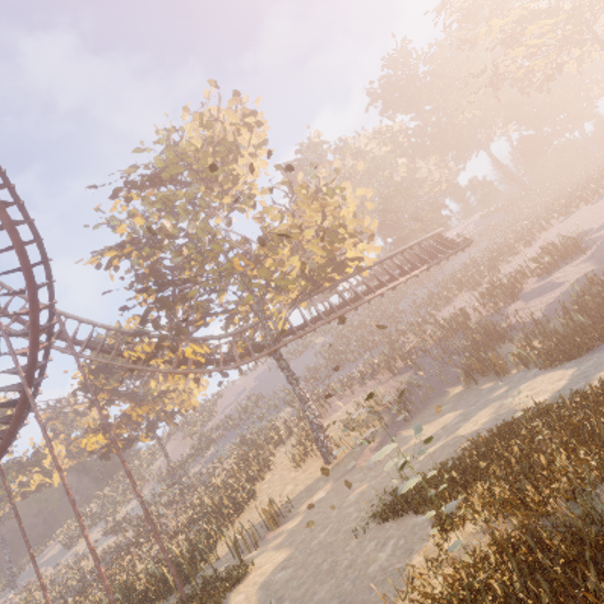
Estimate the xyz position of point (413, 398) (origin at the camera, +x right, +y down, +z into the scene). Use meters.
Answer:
(5.17, 4.43, 24.42)

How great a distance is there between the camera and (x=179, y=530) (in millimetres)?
33844

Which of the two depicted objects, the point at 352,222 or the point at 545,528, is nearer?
the point at 545,528

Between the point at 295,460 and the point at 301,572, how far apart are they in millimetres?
14959

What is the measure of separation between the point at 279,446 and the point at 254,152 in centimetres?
2086

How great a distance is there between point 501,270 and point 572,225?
6038 millimetres

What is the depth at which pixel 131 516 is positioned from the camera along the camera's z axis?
1952 inches

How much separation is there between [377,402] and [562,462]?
20229 millimetres

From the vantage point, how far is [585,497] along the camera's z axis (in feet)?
24.9

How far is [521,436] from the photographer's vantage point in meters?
11.9

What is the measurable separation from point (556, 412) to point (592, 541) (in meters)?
6.16

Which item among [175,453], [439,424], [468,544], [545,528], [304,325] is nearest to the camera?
[545,528]

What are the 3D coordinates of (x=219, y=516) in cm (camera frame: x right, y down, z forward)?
(-481, 1184, 2848)

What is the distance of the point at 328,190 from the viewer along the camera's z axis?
24528 mm

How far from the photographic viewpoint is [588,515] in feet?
24.9

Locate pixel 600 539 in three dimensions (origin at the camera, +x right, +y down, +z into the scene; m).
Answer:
(3.54, 2.80, 6.56)

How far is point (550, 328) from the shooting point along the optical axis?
2338 cm

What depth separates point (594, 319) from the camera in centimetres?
1914

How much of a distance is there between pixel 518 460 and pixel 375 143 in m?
67.3

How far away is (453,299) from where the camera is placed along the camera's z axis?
43.4 m

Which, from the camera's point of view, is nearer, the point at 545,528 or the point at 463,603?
the point at 463,603

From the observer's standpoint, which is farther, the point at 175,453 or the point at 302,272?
the point at 175,453

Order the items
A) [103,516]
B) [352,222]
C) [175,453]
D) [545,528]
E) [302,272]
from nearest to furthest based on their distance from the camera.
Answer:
[545,528], [302,272], [352,222], [103,516], [175,453]
